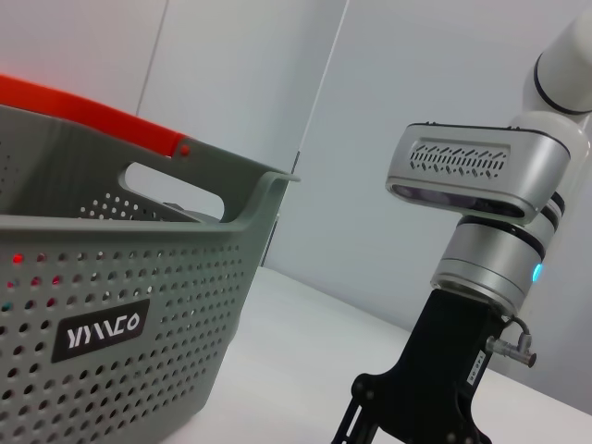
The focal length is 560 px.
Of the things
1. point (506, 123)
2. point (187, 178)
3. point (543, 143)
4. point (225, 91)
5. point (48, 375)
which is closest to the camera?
point (48, 375)

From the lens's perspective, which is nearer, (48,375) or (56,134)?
(48,375)

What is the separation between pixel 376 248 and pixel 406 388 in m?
0.58

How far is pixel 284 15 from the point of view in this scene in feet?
2.54

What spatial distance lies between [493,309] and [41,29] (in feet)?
1.37

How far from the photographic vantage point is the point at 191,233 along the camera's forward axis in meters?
0.29

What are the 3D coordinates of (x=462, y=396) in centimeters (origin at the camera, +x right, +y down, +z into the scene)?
(9.6, 9.6, 31.9)

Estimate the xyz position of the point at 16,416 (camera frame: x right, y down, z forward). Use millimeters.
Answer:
(-118, 82, 245)

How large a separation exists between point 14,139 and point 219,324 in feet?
0.82

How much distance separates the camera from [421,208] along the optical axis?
0.88m

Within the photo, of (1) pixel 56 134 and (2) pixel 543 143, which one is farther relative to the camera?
(1) pixel 56 134

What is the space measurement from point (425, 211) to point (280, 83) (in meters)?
0.29

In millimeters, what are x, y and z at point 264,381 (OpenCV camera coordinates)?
(-24, 145, 527)

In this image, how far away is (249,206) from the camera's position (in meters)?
0.36

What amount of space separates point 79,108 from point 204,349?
26.4 cm

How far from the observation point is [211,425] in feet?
1.39

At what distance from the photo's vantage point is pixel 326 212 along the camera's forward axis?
0.94 meters

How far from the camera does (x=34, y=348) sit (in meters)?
0.24

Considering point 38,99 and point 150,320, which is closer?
point 150,320

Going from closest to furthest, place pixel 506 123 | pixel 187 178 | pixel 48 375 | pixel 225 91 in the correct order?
1. pixel 48 375
2. pixel 187 178
3. pixel 225 91
4. pixel 506 123

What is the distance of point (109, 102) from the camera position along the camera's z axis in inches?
22.33

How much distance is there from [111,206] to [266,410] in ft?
0.73

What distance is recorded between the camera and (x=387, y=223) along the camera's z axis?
0.90 meters
